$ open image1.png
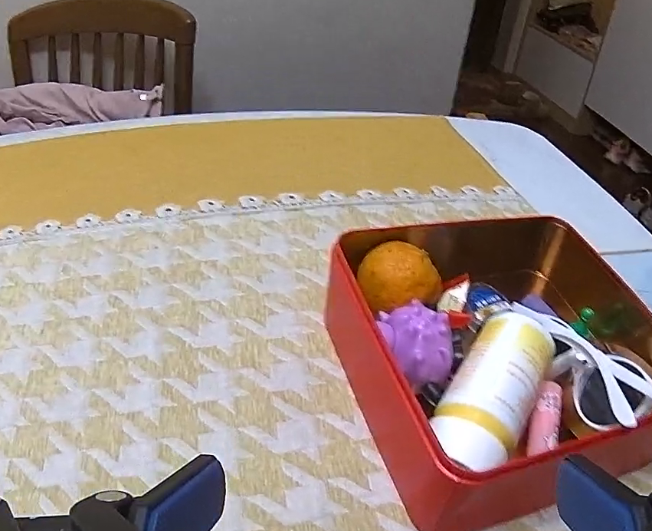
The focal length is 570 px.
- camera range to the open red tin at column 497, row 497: 24.8 centimeters
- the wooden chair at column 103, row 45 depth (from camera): 109.6 centimeters
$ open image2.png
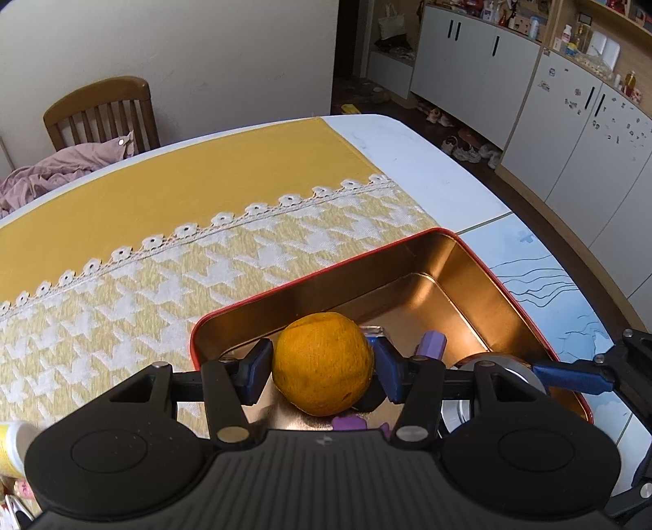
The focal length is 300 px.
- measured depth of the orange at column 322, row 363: 13.0 centimeters
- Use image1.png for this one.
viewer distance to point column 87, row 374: 33.4 centimeters
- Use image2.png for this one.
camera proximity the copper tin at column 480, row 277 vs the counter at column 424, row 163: The copper tin
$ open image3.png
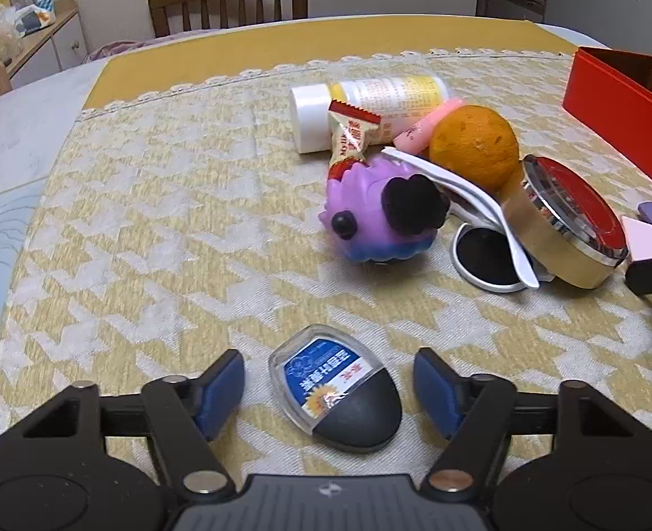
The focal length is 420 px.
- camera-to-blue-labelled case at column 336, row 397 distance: 14.0 centimeters
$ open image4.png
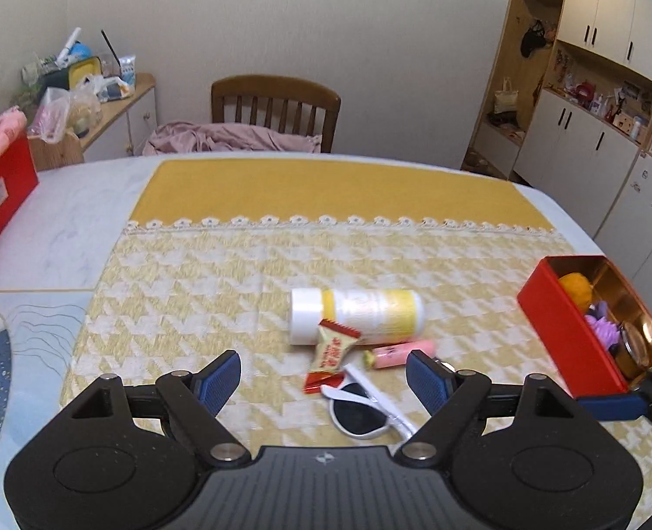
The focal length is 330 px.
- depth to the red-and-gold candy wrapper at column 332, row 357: 23.2 centimeters
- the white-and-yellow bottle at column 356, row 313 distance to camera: 24.5 centimeters
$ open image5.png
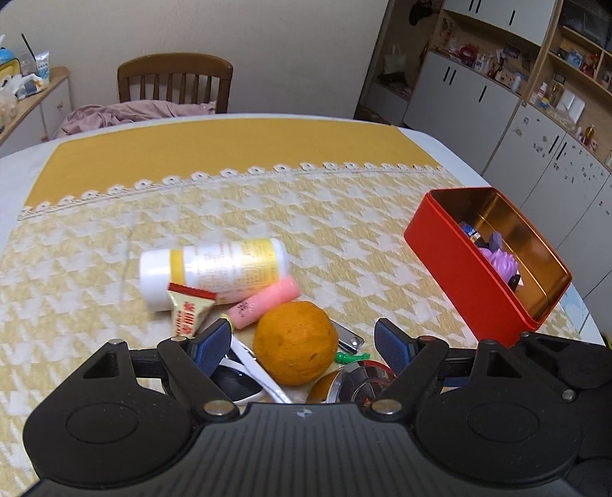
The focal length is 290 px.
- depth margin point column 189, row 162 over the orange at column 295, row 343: 17.8 centimeters
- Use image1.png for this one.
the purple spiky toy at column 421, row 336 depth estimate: 30.8 centimeters
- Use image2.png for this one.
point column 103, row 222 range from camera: 27.2 centimeters
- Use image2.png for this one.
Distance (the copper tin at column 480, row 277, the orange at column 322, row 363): 12.9 centimeters
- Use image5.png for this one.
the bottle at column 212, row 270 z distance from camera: 18.7 centimeters
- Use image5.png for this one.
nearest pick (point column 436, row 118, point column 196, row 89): Point column 196, row 89
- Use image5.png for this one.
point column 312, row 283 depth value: 25.1 centimeters
